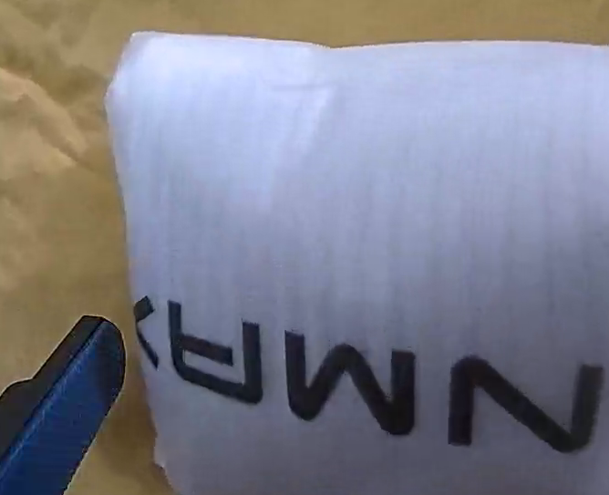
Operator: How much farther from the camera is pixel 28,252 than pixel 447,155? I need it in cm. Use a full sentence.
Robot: The range offset of pixel 28,252 beyond pixel 447,155 is 7.2 centimeters.
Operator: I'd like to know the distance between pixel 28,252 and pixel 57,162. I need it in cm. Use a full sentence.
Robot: The real-world distance between pixel 28,252 and pixel 57,162 is approximately 2.8 centimeters.
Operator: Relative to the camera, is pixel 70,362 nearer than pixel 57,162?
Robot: Yes.
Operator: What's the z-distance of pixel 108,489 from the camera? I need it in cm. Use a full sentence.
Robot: From the viewpoint of this photo, pixel 108,489 is 16.0 centimeters away.
